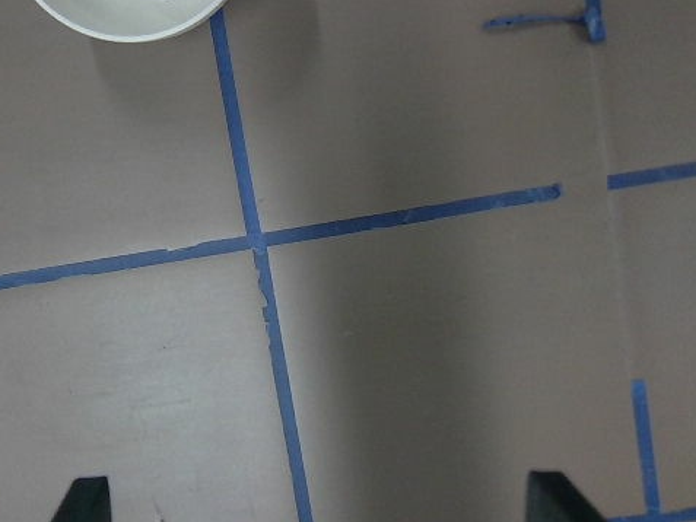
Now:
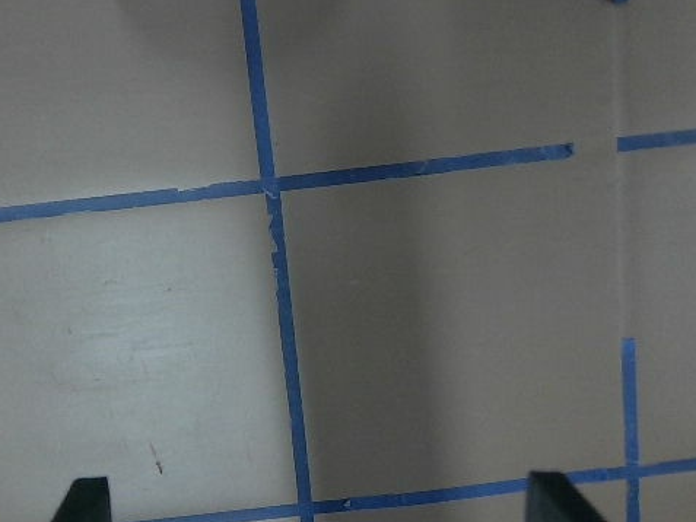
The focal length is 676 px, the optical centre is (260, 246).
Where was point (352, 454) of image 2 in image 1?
[356, 508]
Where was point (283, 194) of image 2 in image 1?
[270, 249]
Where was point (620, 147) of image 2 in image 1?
[611, 186]
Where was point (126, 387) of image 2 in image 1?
[127, 445]
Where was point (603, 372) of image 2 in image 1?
[612, 416]
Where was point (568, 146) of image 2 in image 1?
[555, 187]
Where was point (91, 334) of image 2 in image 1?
[91, 394]
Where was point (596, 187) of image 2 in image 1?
[588, 226]
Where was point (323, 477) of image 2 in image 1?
out of view
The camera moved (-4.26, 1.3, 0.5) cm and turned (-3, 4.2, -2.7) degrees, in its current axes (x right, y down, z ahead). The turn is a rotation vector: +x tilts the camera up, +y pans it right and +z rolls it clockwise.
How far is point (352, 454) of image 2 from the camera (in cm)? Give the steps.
Same point in image 1: (356, 508)
Lens distortion: small
With the camera's turn undone = (356, 508) rotated by (3, -4.2, 2.7) degrees = (293, 469)
Parallax in x = 293 - 352 = -59 px
Pixels from centre = 293 - 260 = 33 px
Depth = (focal length × move right - pixels from centre × move ahead) / parallax = (676 × (-4.26) - 33 × 0.5) / (-59) = (-2879.76 - 16.5) / (-59) = -2896.26 / (-59) = 49.1 cm
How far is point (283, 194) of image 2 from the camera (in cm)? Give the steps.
Same point in image 1: (270, 249)
Lens distortion: small
With the camera's turn undone = (270, 249) rotated by (3, -4.2, 2.7) degrees = (221, 213)
Parallax in x = 221 - 283 = -62 px
Pixels from centre = 221 - 260 = -39 px
Depth = (focal length × move right - pixels from centre × move ahead) / parallax = (676 × (-4.26) - (-39) × 0.5) / (-62) = (-2879.76 - (-19.5)) / (-62) = -2860.26 / (-62) = 46.1 cm
